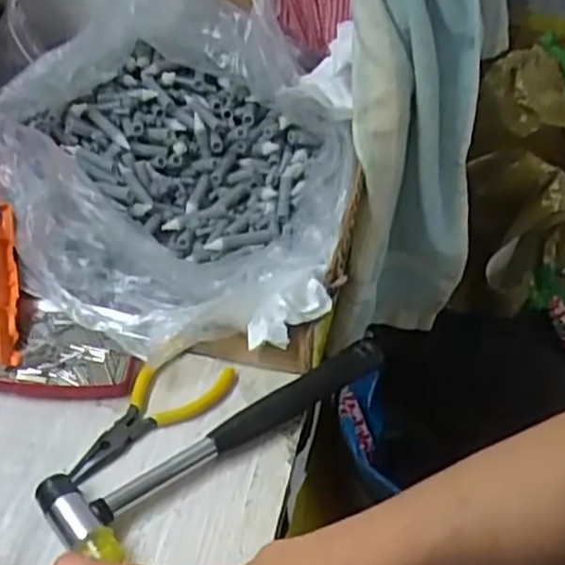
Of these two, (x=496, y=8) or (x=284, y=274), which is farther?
(x=496, y=8)

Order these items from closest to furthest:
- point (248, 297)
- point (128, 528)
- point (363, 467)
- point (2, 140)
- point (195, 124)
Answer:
point (128, 528) < point (248, 297) < point (2, 140) < point (195, 124) < point (363, 467)

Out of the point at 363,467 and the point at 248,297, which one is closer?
the point at 248,297

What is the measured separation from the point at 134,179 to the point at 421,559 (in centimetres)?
37.3

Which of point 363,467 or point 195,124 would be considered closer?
point 195,124

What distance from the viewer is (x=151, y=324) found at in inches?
18.81

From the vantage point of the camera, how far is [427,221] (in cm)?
58.7

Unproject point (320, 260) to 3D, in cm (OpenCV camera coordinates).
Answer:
(2.4, -1.3, 50.8)

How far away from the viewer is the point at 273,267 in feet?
1.648

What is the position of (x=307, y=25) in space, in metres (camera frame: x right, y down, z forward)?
(0.017, -0.203, 0.638)

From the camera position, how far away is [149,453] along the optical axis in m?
0.434

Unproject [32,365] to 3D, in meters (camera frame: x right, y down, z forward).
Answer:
(-0.165, 0.054, 0.476)

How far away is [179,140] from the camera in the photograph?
0.605m

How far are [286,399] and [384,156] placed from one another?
0.570ft

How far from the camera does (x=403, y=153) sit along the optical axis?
1.756ft

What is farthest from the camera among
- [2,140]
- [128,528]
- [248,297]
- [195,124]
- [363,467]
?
[363,467]

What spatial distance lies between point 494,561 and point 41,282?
335 mm

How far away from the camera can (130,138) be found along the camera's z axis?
23.50 inches

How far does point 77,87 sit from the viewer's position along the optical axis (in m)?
0.602

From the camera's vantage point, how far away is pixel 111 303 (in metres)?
0.505

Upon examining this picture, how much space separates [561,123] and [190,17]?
0.558m

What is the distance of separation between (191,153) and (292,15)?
138 mm

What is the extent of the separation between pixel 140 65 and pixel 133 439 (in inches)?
13.38
